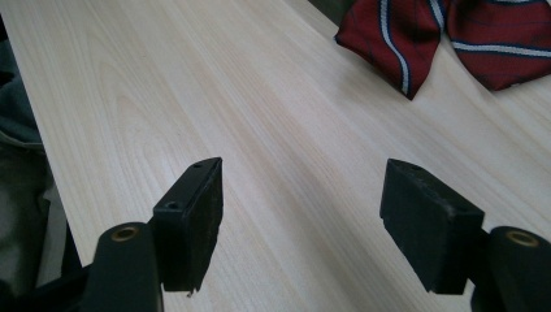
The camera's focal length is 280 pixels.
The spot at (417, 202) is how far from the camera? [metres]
approximately 0.079 metres
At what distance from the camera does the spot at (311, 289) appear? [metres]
approximately 0.149 metres
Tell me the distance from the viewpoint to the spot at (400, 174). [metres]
approximately 0.088 metres
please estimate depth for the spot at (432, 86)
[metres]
approximately 0.173 metres
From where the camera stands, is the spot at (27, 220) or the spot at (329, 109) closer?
the spot at (329, 109)
